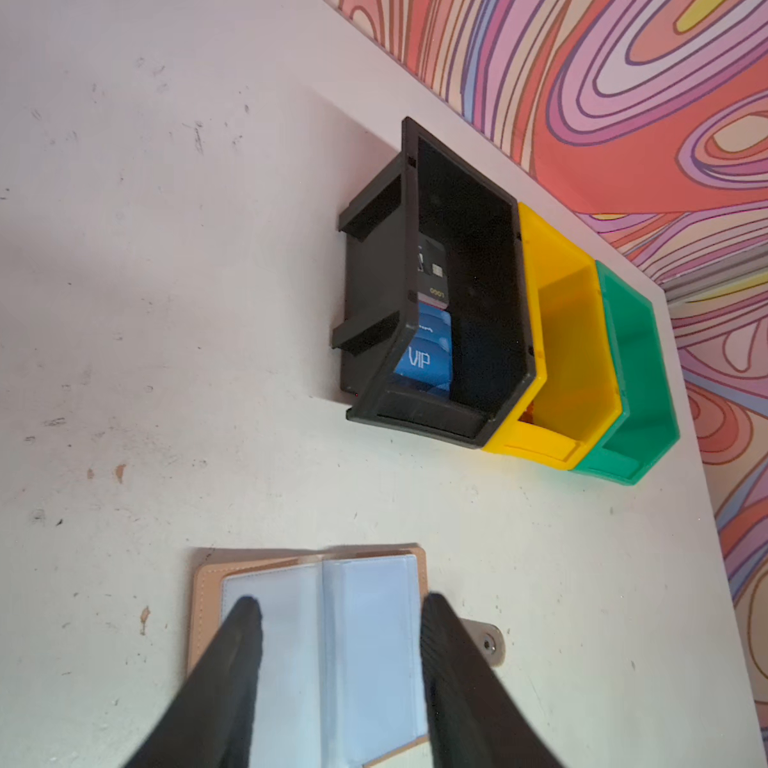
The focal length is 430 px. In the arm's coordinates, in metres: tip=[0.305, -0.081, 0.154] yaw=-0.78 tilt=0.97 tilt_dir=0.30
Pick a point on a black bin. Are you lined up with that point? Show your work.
Black bin: pixel (429, 198)
Where the gripper would land if it went straight down: (164, 584)
Error right in the picture ≈ 0.148 m
Error up in the picture ≈ 0.246 m
Picture right, in the arm's axes = (cos(yaw), sin(yaw)) = (cos(-0.78), sin(-0.78)) = (0.711, -0.703)
Picture up, in the arm's axes = (-sin(yaw), cos(yaw)) = (0.703, 0.711)
Move = error right × picture right + error up × picture up = 0.148 × (0.711, -0.703) + 0.246 × (0.703, 0.711) = (0.278, 0.071) m
New position = tip + move = (0.305, -0.081) + (0.278, 0.071) = (0.583, -0.010) m
Length of the move = √(0.278² + 0.071²) = 0.287 m
Lined up (within 0.02 m)? 0.287 ≥ 0.02, so no
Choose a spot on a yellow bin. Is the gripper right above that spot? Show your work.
Yellow bin: pixel (569, 406)
Where the gripper would land if it went straight down: (164, 584)
Error right in the picture ≈ 0.320 m
Error up in the picture ≈ 0.122 m
Picture right, in the arm's axes = (cos(yaw), sin(yaw)) = (cos(-0.78), sin(-0.78)) = (0.711, -0.703)
Picture up, in the arm's axes = (-sin(yaw), cos(yaw)) = (0.703, 0.711)
Move = error right × picture right + error up × picture up = 0.320 × (0.711, -0.703) + 0.122 × (0.703, 0.711) = (0.313, -0.138) m
New position = tip + move = (0.305, -0.081) + (0.313, -0.138) = (0.618, -0.219) m
Length of the move = √(0.313² + (-0.138)²) = 0.342 m
Lined up (within 0.02 m)? 0.342 ≥ 0.02, so no
